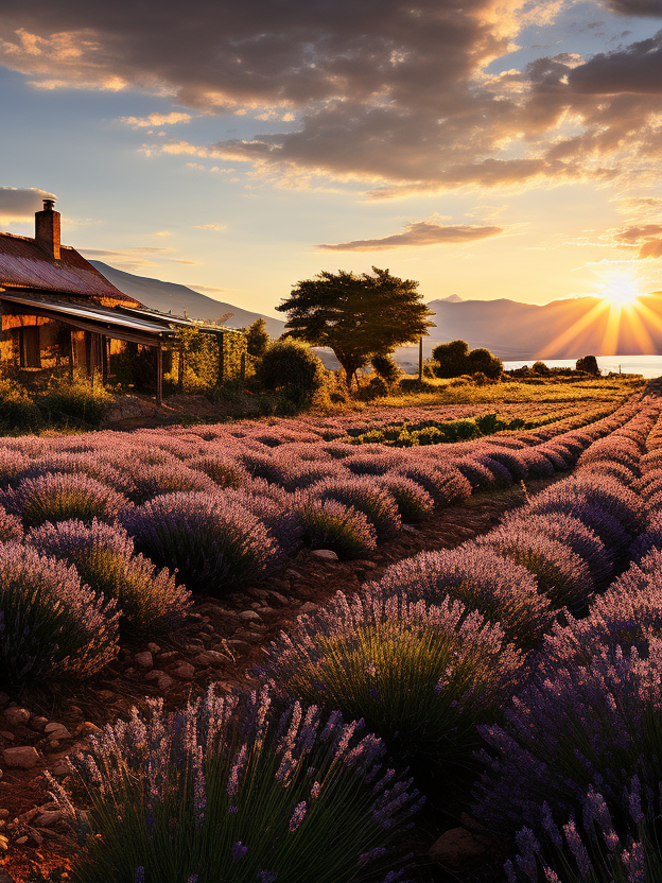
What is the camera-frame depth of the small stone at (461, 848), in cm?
195.2
